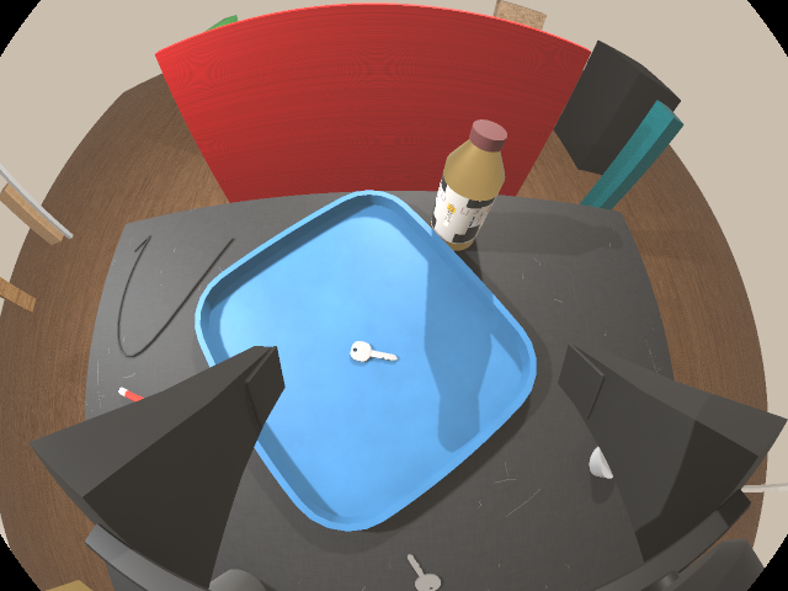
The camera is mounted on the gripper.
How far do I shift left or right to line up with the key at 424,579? right by 1.8 centimeters
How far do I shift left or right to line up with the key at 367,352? left by 3.9 centimeters
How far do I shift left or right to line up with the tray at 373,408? left by 3.3 centimeters
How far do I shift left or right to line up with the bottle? right by 5.1 centimeters
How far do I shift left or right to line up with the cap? right by 21.2 centimeters
